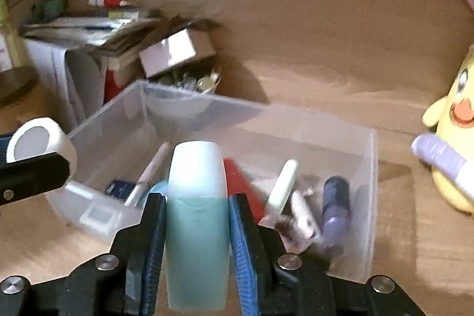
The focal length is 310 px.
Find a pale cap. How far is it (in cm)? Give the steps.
Pixel: (198, 172)
Endpoints: (170, 169), (224, 169)
Size in the image = 224 - 170 = 54 px
True size ~ 2.2 cm
Depth = focal length * true size / size in the image = 310 * 2.2 / 54 = 12.6 cm
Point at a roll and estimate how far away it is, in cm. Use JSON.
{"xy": [42, 143], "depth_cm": 16.5}
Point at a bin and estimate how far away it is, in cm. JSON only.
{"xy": [370, 196], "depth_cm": 18.8}
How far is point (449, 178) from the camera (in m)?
0.202
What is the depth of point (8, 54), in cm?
32.4
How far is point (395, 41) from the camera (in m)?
0.301
